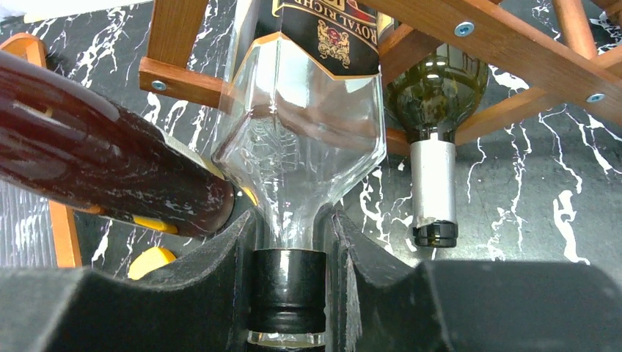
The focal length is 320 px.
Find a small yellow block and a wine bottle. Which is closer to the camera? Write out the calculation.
Small yellow block: at (156, 257), depth ≈ 29.4 cm
Wine bottle: at (87, 155), depth ≈ 17.6 cm
Compare the depths: 17.6 < 29.4
Answer: wine bottle
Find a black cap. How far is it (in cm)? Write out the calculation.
Location: (435, 235)
Edges: (413, 234), (457, 234)
Span in pixels = 457 - 413 = 44 px
Real span ≈ 2.8 cm
Depth = focal length · real span / span in pixels = 320 · 2.8 / 44 = 20.4 cm
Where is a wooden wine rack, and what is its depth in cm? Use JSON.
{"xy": [566, 73], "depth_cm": 14.8}
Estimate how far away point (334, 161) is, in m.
0.124
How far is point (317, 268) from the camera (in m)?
0.114
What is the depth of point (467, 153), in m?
0.266
